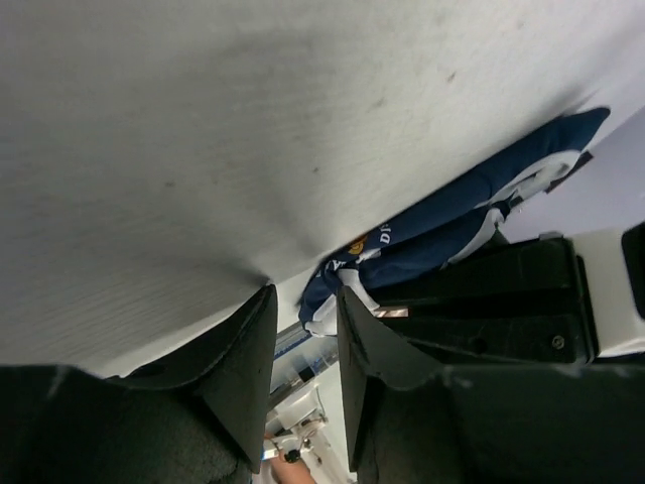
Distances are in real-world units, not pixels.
distance from the point at (x=432, y=64) to the point at (x=337, y=235): 0.078 meters
the underwear located at (x=454, y=222) range from camera: 0.202 meters
the point at (x=370, y=77) z distance from camera: 0.072 meters
